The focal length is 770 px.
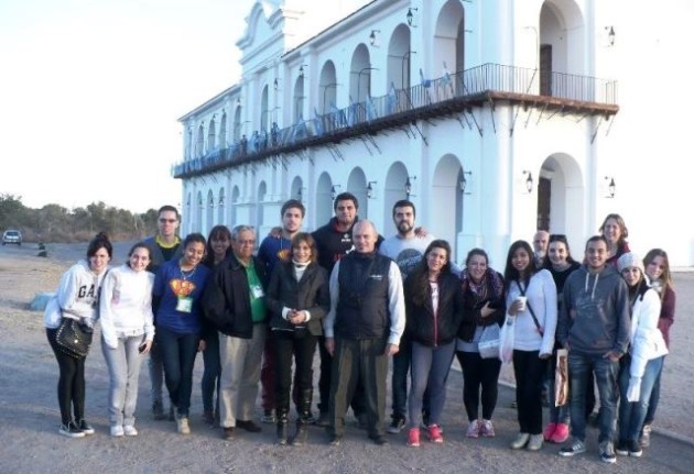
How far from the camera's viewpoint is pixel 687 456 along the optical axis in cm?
627

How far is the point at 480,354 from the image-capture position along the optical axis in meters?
6.62

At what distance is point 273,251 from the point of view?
23.2 feet

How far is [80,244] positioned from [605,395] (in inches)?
2460

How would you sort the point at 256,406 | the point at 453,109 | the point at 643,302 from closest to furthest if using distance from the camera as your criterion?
1. the point at 643,302
2. the point at 256,406
3. the point at 453,109

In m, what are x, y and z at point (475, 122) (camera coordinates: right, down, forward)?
(3.31, -2.95, 19.83)

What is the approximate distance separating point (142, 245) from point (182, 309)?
0.66m

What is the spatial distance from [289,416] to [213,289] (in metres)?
1.44

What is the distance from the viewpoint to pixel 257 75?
120 ft

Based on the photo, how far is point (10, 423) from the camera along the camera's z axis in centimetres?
696

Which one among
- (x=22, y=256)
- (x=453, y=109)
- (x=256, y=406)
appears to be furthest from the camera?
(x=22, y=256)

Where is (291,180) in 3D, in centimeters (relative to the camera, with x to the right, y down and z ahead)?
(-234, -237, 3241)

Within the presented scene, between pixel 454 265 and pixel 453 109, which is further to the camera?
pixel 453 109

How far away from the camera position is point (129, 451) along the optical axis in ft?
20.4

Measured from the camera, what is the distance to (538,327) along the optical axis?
639cm

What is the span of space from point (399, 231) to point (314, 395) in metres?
2.24

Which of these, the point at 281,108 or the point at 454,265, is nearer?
the point at 454,265

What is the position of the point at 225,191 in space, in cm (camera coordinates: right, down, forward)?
(-666, -247, 4209)

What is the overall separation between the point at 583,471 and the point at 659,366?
111 centimetres

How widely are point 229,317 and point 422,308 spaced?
5.39 ft

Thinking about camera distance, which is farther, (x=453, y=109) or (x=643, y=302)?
(x=453, y=109)

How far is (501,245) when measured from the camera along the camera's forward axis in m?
19.4

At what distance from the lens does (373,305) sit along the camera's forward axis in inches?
250
